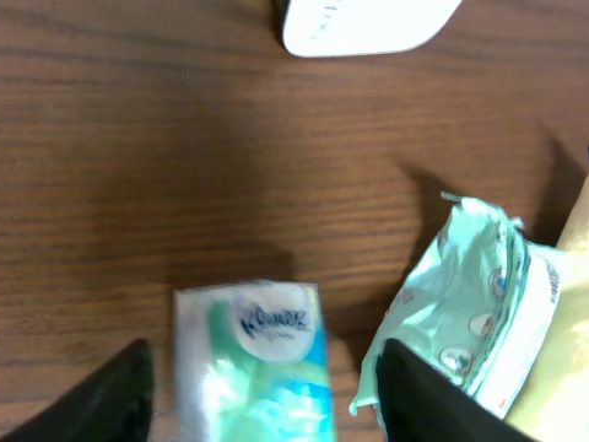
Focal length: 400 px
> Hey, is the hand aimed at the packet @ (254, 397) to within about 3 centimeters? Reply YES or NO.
NO
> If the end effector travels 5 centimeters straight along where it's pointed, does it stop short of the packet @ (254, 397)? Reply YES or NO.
NO
